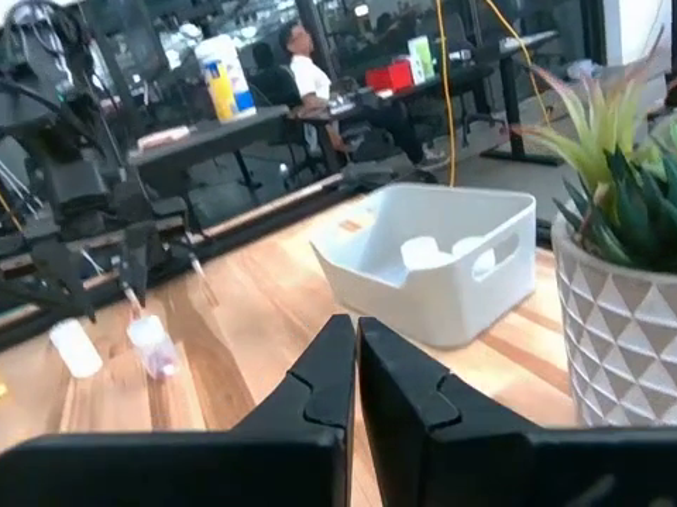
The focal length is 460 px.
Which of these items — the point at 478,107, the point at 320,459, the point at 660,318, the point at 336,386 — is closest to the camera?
the point at 320,459

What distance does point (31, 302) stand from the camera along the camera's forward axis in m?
0.662

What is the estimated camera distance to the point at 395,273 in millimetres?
518

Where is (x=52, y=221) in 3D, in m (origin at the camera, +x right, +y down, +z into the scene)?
(-0.273, -0.030, 0.419)

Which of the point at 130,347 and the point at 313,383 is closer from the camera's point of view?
the point at 313,383

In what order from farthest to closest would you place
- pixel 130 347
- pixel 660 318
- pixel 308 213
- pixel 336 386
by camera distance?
pixel 308 213 → pixel 130 347 → pixel 660 318 → pixel 336 386

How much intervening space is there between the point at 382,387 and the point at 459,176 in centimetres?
362.3

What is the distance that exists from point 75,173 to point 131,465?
17.66 inches

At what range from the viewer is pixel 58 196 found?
1.318 ft

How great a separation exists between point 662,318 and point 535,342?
0.179 metres

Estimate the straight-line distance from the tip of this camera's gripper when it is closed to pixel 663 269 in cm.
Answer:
14.8

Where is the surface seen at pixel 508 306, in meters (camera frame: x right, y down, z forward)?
(0.146, 0.046, 0.401)

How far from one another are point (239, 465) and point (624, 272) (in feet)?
0.660

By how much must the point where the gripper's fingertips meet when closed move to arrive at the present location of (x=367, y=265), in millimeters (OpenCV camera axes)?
(28, -5, 424)

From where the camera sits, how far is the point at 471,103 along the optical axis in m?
3.977

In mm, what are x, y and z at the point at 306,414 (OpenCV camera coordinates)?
(-4, 21, 60)

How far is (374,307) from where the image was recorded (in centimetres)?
43.2

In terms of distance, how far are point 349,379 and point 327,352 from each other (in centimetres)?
1.2

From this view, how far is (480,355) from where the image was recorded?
0.362m

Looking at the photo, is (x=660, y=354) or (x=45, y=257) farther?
(x=45, y=257)

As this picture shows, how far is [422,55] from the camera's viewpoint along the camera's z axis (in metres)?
3.040

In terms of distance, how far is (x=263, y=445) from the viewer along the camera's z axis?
34mm

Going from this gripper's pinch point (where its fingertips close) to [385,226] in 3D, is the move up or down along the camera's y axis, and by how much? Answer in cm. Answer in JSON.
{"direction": "up", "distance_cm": 5.1}

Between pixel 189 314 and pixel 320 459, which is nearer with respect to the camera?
pixel 320 459

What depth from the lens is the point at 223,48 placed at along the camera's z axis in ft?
4.114

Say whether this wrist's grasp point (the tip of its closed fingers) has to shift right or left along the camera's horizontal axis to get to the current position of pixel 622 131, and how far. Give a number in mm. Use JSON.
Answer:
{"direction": "right", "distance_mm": 123}

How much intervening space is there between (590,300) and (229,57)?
1.273 metres
